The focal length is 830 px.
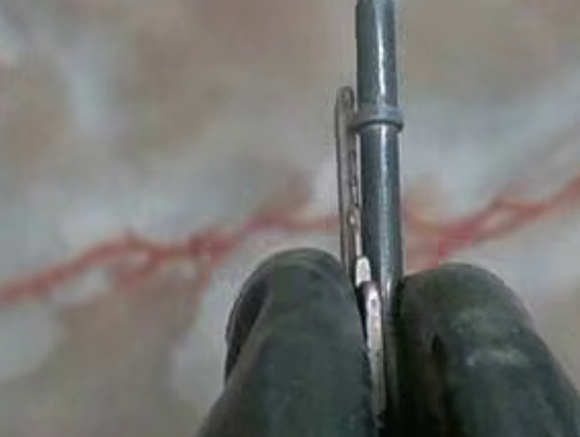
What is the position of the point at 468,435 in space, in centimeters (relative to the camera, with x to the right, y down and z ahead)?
(1.4, 1.7, 6.5)

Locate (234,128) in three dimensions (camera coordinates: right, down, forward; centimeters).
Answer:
(-1.2, -2.0, 18.1)

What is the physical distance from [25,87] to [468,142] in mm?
100

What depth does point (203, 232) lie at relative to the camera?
189mm

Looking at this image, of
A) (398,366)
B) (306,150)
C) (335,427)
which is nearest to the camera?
(335,427)

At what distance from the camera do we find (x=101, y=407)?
0.652 ft

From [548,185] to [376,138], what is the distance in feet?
0.385

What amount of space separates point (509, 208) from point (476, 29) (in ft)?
0.152

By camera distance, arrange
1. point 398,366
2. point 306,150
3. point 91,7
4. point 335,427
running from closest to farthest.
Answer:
1. point 335,427
2. point 398,366
3. point 91,7
4. point 306,150

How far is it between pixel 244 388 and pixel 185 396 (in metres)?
0.140

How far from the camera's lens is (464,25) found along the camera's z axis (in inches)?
7.28

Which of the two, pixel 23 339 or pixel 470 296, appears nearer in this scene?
pixel 470 296

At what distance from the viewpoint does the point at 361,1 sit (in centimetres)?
11.5

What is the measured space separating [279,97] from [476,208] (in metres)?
0.058

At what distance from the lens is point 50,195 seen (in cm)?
17.7

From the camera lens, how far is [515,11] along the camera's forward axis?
18.7 centimetres

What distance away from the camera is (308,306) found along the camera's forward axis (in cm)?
8.0

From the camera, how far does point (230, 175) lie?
0.607ft

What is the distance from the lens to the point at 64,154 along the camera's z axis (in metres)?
0.174

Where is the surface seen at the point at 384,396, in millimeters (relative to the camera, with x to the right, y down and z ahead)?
(10, 19, 89)

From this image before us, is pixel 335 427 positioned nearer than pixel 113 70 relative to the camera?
Yes

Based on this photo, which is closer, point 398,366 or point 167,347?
point 398,366
